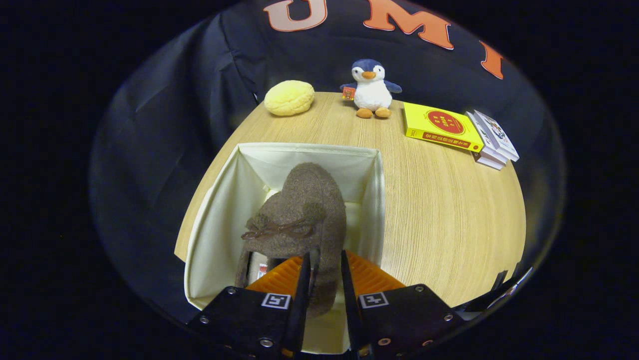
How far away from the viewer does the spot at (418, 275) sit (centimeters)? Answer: 23.2 cm
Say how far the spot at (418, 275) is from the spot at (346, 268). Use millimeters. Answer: 242 mm
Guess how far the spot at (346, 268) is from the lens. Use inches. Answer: 4.3 in
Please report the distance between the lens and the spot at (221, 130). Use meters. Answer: 0.784 m
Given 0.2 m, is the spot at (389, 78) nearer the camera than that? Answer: no
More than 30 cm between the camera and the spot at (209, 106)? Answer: yes
